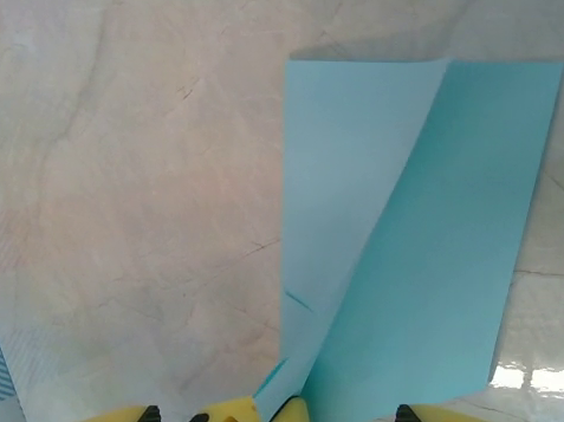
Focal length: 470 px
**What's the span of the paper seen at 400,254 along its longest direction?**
Approx. 5.1 in

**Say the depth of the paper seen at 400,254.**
Approx. 6.5 in

